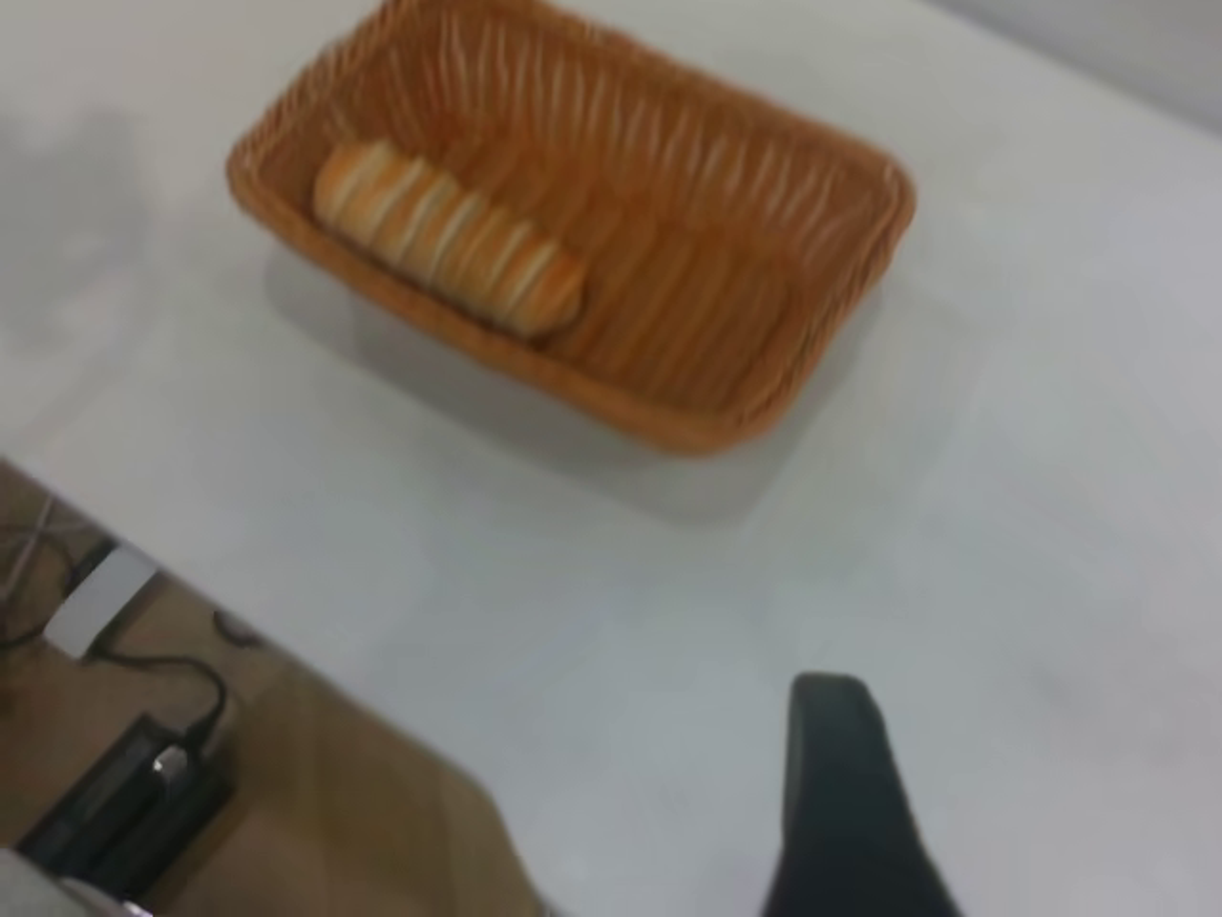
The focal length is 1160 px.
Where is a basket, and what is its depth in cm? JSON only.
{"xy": [764, 230], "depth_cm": 62.5}
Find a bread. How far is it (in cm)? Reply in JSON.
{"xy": [449, 234], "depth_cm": 57.1}
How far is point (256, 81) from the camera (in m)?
0.698
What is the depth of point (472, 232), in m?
0.572
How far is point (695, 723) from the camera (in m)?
0.527
